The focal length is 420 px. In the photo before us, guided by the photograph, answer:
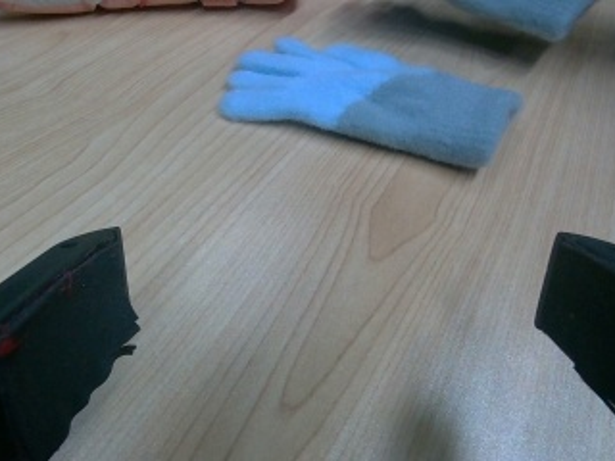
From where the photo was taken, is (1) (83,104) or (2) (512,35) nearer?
(1) (83,104)

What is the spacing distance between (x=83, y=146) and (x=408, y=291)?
0.146 m

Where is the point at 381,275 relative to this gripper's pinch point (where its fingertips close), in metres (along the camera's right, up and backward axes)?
(0.019, -0.008, -0.029)

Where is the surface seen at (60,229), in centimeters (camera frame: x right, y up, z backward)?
(-8.9, 0.0, -14.7)

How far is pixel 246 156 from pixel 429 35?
0.165m

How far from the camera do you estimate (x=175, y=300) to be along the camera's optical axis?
0.131 meters

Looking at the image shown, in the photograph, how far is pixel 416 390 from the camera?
0.118 metres

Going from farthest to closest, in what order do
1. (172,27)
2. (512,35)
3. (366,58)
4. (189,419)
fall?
(512,35), (172,27), (366,58), (189,419)

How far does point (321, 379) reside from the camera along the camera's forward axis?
0.118m

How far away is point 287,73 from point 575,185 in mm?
141

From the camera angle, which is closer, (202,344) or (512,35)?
(202,344)

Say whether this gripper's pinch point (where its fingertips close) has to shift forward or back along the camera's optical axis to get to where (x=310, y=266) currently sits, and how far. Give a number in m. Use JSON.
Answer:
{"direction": "forward", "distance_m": 0.030}

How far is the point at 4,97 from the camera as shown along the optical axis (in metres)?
0.197

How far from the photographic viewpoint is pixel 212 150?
18.0 centimetres

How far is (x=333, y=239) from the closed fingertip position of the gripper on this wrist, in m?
0.039

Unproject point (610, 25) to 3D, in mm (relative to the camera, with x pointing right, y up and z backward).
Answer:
(211, 143, -296)

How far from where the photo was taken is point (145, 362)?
0.117 meters

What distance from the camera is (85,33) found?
244 mm

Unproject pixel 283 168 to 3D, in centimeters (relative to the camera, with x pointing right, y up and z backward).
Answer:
(-1.0, 2.6, -17.5)

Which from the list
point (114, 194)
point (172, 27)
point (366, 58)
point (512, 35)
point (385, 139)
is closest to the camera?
point (114, 194)

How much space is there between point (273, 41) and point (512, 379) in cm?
21.7

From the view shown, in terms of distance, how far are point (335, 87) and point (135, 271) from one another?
0.121 meters

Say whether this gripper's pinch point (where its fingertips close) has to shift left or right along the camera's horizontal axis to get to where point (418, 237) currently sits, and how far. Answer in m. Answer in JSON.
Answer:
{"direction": "right", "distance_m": 0.035}

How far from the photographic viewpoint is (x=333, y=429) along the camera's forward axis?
0.110m

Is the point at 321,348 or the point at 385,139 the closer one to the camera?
the point at 321,348

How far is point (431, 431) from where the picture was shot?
0.112 meters

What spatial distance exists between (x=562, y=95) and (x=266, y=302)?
20.5cm
